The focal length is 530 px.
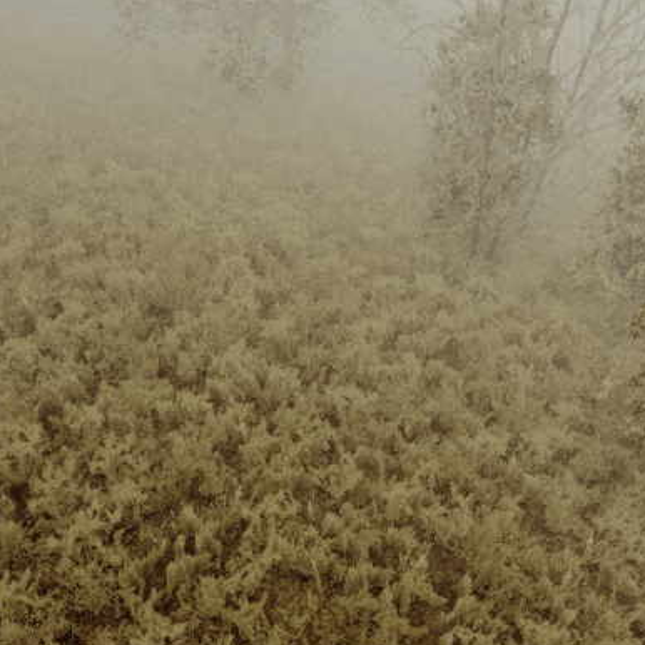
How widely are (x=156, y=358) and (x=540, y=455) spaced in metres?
4.95

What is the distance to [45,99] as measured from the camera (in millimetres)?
15003

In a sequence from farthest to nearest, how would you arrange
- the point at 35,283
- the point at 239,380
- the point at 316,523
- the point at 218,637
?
the point at 35,283, the point at 239,380, the point at 316,523, the point at 218,637

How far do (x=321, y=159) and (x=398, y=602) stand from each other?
426 inches

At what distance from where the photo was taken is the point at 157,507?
5573 mm

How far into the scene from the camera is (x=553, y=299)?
900 centimetres

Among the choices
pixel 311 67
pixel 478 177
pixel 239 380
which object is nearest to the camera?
pixel 239 380

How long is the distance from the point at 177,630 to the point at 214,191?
836 cm

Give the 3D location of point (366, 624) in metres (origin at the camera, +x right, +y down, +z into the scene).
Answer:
(0.39, 2.53, 4.50)

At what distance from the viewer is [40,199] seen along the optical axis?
33.5ft

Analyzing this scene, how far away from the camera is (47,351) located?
24.3 ft

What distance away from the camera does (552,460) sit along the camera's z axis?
649 centimetres

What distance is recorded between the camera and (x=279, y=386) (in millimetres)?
6832

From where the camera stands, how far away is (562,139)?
8.69 m

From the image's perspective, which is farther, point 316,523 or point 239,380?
point 239,380

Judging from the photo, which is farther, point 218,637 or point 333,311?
point 333,311

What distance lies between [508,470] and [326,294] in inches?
159

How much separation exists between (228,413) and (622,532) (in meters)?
4.49

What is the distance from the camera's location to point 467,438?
6.00 meters

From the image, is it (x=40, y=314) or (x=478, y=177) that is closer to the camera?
(x=40, y=314)

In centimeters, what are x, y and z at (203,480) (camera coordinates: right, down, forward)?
(-124, 169, 594)

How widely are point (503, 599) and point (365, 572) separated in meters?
1.38

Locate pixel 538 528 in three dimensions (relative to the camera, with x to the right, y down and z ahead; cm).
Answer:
(240, 228, 567)
